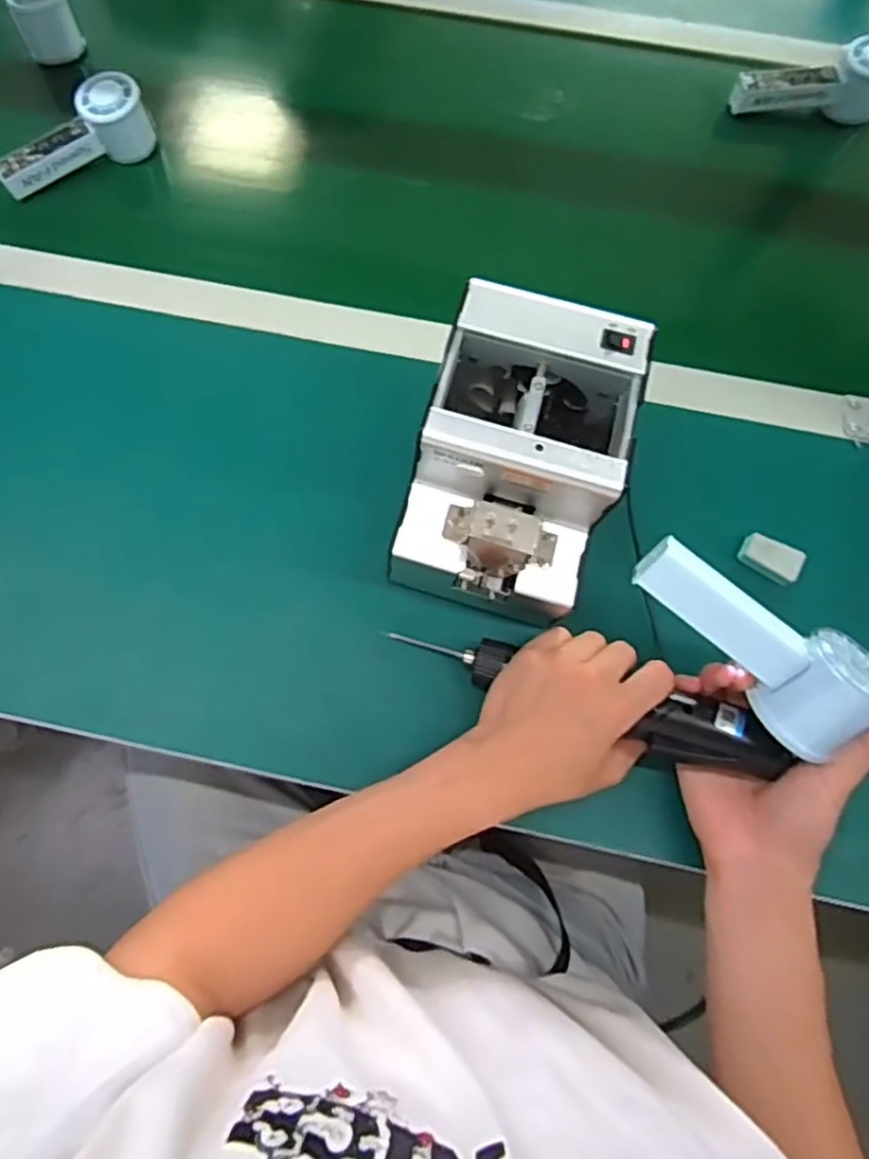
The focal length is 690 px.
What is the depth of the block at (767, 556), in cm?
52.3
